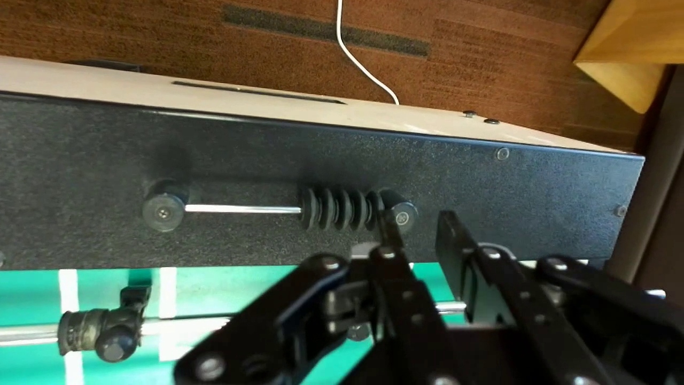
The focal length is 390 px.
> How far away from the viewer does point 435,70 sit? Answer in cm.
128.2
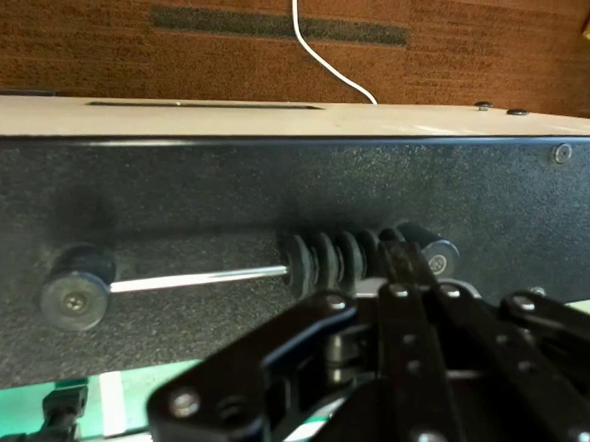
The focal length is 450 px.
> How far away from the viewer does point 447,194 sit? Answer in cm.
25.6
